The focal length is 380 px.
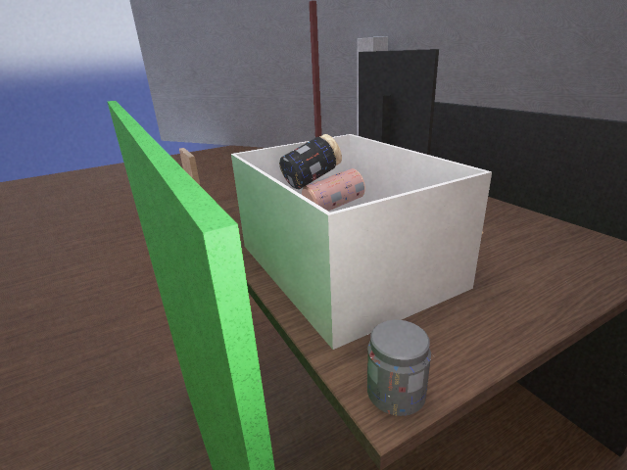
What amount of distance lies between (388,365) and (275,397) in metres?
1.04

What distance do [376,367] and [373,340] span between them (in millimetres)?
31

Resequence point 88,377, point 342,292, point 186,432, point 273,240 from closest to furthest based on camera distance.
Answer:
1. point 342,292
2. point 273,240
3. point 186,432
4. point 88,377

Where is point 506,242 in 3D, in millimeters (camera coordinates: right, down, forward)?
(433, 16, 841)

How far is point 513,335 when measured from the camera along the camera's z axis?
574 mm

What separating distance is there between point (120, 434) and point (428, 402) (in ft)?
3.89

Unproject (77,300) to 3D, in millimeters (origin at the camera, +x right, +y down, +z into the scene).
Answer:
(-1232, 341, 1964)

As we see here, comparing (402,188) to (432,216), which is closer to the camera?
(432,216)

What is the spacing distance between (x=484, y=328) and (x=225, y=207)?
78.7 centimetres

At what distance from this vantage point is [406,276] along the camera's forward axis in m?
0.58

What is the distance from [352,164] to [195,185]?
26.82 inches

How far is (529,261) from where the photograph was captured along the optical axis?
762 millimetres

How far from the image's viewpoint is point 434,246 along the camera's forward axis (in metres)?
0.59

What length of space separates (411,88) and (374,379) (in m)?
0.78

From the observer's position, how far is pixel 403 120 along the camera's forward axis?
1040 mm

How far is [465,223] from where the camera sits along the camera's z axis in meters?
0.61

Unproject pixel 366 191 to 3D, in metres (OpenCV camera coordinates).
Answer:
(0.128, -0.104, 0.900)

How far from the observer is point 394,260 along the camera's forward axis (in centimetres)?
55.8

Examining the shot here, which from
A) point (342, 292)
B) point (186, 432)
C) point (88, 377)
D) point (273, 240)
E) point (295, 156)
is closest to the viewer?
point (342, 292)

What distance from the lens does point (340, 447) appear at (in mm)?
1162

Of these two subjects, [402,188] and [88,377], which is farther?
[88,377]

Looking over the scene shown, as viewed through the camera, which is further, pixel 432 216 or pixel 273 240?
pixel 273 240

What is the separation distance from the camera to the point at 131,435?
1238 millimetres
